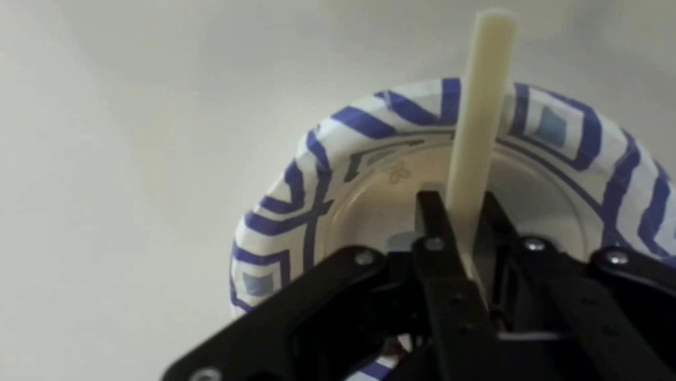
For this photo, is the spot at 652,30 or the spot at 84,287 closer to the camera?
A) the spot at 652,30
B) the spot at 84,287
A
camera distance: the spot at 549,339 less than the spot at 490,275?
A) No
B) Yes
B
Estimate the camera's range to the spot at 437,46.
A) 8.2 centimetres
B) 32.2 centimetres
C) 63.7 centimetres
D) 16.3 centimetres
D
The spot at 147,25 is how far from the camera?
A) 7.8 centimetres
B) 3.6 centimetres
C) 1.6 centimetres
D) 17.2 centimetres
D
the depth at the spot at 526,62?
A) 8.7 centimetres
B) 16.1 centimetres
C) 54.9 centimetres
D) 29.7 centimetres
B
Can you measure the spot at 84,287 to the spot at 652,30?
A) 3.3 centimetres
B) 12.5 centimetres
C) 6.4 centimetres
D) 24.1 centimetres
D
